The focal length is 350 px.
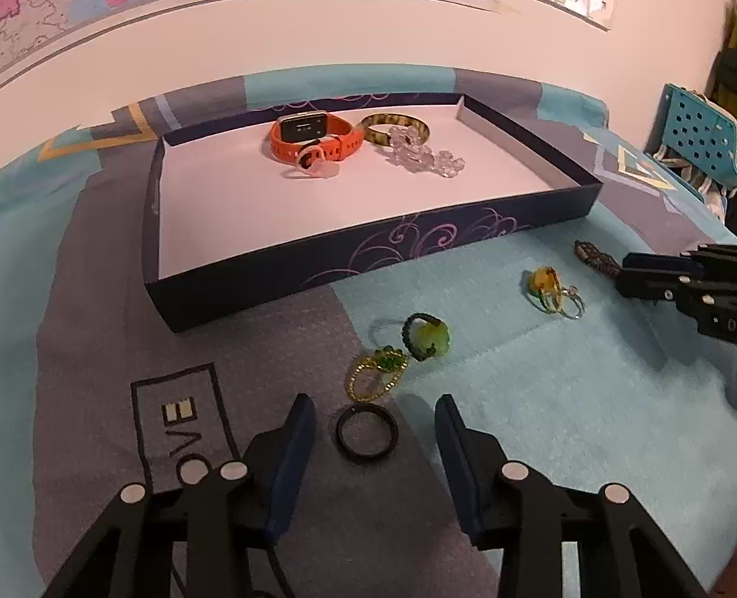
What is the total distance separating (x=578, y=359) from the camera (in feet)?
0.48

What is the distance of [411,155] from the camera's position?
24.2 centimetres

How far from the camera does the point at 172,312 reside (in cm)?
13.4

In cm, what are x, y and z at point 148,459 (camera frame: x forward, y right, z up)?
(10.4, -8.4, -6.0)

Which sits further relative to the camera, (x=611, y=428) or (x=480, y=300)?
(x=480, y=300)

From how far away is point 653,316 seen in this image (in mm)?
171

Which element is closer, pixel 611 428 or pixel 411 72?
pixel 611 428

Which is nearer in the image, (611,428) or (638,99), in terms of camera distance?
(611,428)

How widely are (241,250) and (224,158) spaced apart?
0.398ft

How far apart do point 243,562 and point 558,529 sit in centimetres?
6.4

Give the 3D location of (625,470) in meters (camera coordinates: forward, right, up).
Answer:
(0.110, 0.112, -0.073)

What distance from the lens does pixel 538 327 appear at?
16.0 cm

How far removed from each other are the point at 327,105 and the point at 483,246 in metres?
0.19

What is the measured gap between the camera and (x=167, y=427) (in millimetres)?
114

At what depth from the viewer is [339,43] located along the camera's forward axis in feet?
1.03

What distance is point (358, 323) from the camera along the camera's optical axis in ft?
0.51

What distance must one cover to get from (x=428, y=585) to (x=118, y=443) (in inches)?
4.99
